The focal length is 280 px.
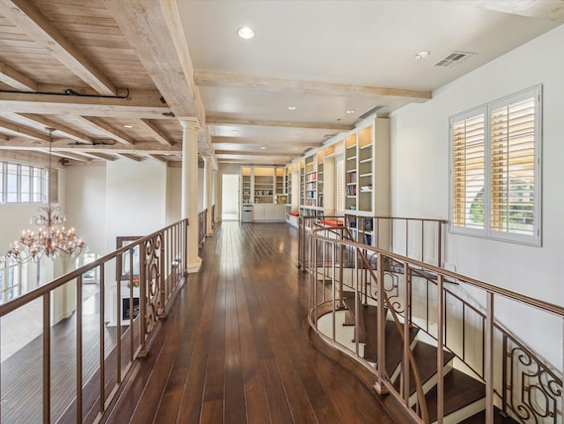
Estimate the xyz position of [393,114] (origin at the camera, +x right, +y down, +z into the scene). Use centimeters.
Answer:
(221, -195, 564)

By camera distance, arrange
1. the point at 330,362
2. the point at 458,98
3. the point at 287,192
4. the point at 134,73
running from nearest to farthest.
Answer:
the point at 330,362 → the point at 134,73 → the point at 458,98 → the point at 287,192

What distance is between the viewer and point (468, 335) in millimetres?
4116

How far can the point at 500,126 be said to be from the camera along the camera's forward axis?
3.59m

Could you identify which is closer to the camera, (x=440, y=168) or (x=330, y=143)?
(x=440, y=168)

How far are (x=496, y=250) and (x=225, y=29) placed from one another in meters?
4.14

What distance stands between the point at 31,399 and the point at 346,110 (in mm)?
7573

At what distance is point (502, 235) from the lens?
3562 mm

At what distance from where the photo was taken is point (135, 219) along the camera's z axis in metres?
9.87

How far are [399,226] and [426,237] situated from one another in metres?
0.70

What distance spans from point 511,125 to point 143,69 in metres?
4.39

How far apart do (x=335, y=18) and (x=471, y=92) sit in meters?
2.50

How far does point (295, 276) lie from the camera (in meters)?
4.32

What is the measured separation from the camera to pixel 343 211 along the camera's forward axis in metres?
7.34

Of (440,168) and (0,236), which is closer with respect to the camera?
(440,168)

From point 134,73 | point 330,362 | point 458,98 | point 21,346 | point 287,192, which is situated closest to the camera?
point 330,362

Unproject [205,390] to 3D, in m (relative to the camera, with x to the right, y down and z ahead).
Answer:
(-0.49, 1.15, 1.75)

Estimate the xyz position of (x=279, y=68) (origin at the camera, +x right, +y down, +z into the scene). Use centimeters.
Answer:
(-5, -186, 358)

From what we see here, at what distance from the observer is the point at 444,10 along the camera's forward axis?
2570 mm

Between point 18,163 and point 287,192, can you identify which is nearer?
point 18,163

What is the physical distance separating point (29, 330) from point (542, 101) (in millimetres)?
11810

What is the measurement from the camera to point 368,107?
5326 millimetres

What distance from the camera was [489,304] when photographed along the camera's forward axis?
113 cm
